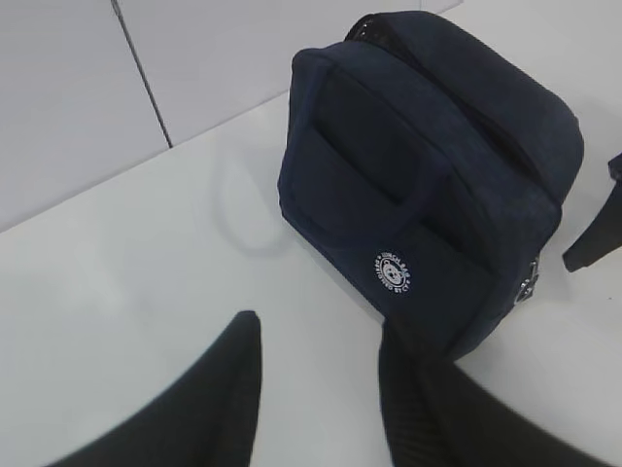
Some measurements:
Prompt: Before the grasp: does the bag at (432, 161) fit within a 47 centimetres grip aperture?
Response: Yes.

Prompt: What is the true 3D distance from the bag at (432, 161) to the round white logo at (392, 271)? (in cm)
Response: Approximately 10.9 centimetres.

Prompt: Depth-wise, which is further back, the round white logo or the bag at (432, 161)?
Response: The round white logo.

